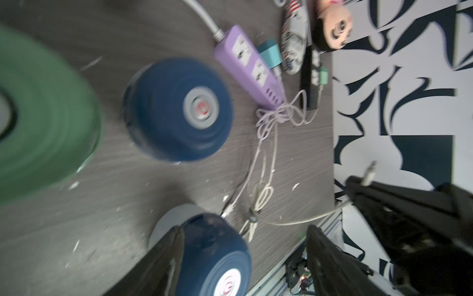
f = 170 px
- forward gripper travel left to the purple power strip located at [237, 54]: 23 cm
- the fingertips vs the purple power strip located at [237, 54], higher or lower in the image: lower
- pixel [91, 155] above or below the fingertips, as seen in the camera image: above
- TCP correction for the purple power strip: 1 cm to the left, 9 cm up
